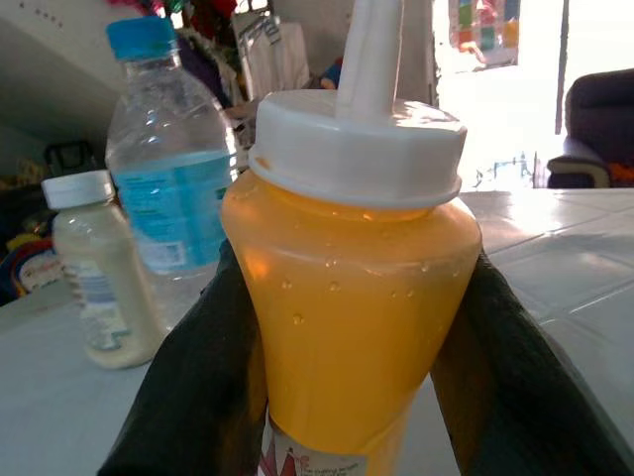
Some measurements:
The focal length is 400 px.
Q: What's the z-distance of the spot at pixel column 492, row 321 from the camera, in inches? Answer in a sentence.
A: The spot at pixel column 492, row 321 appears at a camera distance of 2.4 inches.
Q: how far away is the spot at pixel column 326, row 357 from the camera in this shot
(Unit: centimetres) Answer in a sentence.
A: Seen from the camera, the spot at pixel column 326, row 357 lies at a depth of 6.3 centimetres.
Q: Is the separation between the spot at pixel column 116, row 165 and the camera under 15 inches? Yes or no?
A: Yes
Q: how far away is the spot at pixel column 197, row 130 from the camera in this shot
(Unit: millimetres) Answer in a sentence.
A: The distance from the camera to the spot at pixel column 197, row 130 is 198 millimetres.
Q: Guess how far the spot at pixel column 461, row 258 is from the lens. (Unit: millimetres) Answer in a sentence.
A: The estimated depth of the spot at pixel column 461, row 258 from the camera is 62 millimetres.
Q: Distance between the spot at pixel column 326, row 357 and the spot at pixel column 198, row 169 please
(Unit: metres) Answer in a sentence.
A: Measured point to point, the spot at pixel column 326, row 357 and the spot at pixel column 198, row 169 are 0.154 metres apart.
